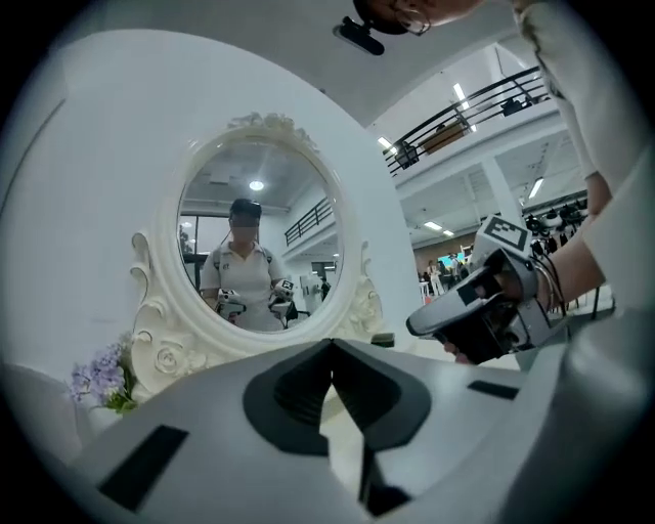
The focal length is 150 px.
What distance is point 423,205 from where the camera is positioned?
2996 mm

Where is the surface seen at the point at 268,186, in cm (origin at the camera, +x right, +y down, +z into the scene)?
(-16.4, -20.9, 38.6)

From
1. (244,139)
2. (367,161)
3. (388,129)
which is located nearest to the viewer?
(244,139)

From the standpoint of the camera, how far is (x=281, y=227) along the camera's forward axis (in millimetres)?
391

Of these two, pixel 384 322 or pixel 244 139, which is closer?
pixel 244 139

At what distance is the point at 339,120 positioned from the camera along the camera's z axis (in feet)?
2.269

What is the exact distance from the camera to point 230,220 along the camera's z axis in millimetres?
316

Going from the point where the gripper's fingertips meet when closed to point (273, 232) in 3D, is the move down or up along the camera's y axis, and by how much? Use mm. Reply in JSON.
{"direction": "up", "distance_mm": 129}

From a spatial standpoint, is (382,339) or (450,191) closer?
(382,339)

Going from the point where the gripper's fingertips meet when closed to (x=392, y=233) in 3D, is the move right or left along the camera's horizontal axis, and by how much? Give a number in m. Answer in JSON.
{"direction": "right", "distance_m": 0.310}

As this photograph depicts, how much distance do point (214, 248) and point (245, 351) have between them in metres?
0.219

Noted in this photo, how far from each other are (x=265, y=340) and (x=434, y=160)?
3123 millimetres

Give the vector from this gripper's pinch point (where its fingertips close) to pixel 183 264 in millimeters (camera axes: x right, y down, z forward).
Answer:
(-289, -50, 127)

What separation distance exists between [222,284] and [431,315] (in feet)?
1.148

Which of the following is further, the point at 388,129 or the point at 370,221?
the point at 388,129

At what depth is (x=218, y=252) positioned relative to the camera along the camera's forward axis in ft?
0.943

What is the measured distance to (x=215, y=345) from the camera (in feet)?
0.735

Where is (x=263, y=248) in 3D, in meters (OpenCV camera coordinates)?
(-0.154, -0.034, 0.352)

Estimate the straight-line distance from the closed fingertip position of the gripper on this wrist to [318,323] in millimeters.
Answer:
269

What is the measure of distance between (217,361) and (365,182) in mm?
811

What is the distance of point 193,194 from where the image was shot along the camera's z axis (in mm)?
269

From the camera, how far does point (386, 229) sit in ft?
2.243

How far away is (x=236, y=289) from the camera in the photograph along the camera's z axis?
11.57 inches

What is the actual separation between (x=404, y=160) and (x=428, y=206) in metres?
1.143

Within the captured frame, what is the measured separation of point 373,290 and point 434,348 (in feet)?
1.025

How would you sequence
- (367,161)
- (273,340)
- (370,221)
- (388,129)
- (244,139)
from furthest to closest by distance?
(388,129)
(367,161)
(370,221)
(244,139)
(273,340)

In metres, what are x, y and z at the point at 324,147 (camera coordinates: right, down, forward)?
(-0.012, -0.451, 0.525)
